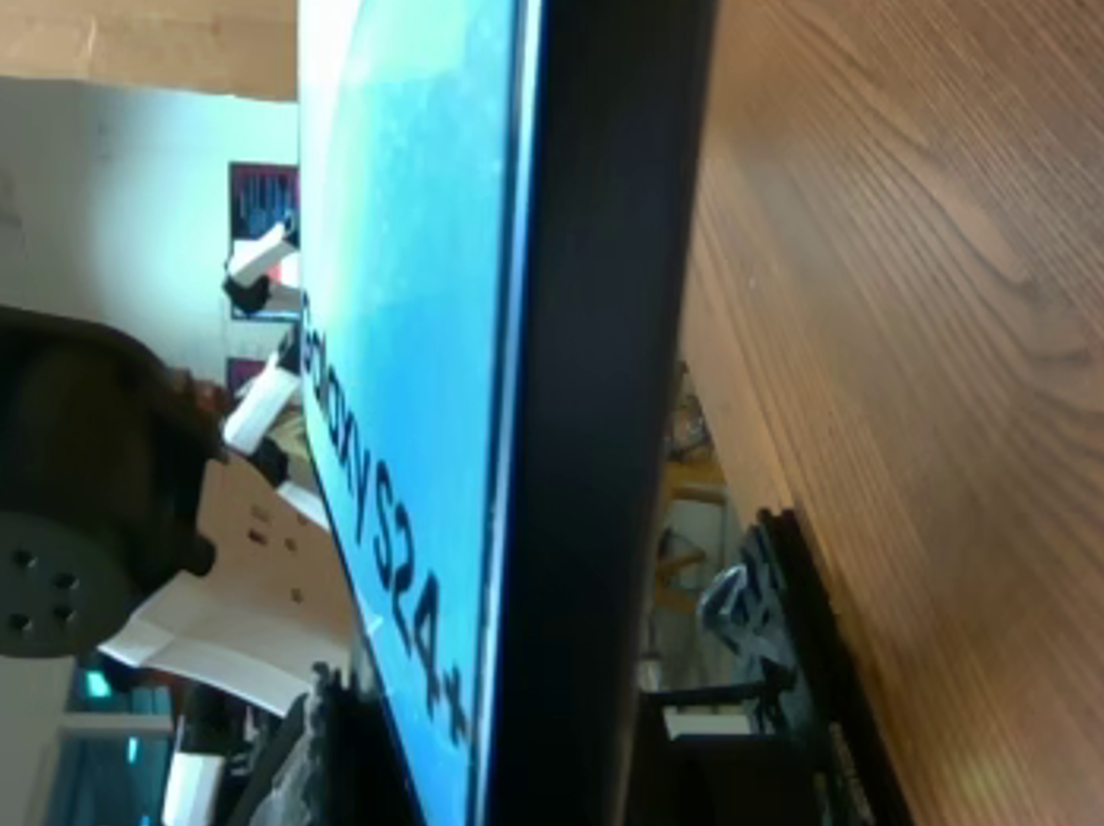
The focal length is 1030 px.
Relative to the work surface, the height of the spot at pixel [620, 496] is 252mm.
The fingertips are 255mm off the work surface.
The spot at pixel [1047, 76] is 0mm above the work surface.
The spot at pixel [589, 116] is 255mm above the work surface.
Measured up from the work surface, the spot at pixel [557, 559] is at 255mm.
